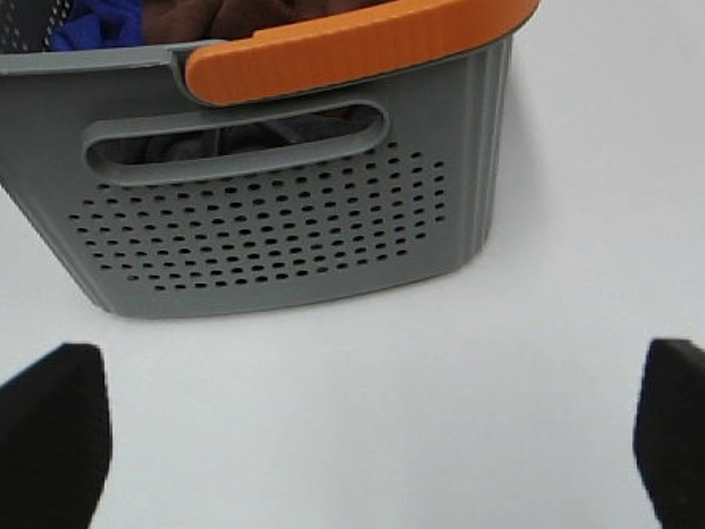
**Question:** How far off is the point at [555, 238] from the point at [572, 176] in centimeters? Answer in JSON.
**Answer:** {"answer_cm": 4.9}

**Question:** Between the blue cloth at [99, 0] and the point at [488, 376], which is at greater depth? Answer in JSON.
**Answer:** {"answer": "blue cloth at [99, 0]"}

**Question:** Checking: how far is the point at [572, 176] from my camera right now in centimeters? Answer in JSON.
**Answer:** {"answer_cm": 46.9}

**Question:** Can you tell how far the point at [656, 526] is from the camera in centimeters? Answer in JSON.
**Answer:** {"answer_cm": 35.2}

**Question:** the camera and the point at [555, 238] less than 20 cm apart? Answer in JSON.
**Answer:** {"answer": false}

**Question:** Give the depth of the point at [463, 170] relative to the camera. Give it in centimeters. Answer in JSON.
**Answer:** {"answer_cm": 36.2}

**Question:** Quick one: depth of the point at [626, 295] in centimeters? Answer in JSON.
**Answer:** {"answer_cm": 41.8}

